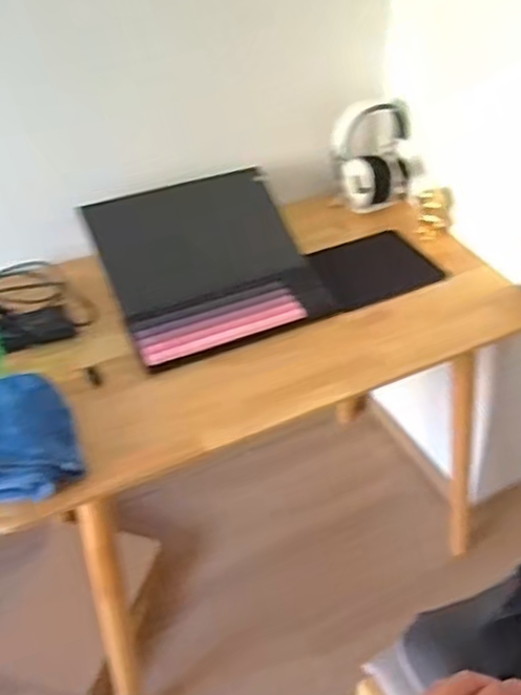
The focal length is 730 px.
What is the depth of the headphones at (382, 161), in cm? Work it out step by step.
Edge pixels: (359, 101), (386, 206)
Actual span ≈ 24.4 cm
Apparent span = √((386 − 359)² + (206 − 101)²) = 108 px
Depth = focal length × actual span ÷ apparent span = 730 × 24.4 ÷ 108 = 164.9 cm
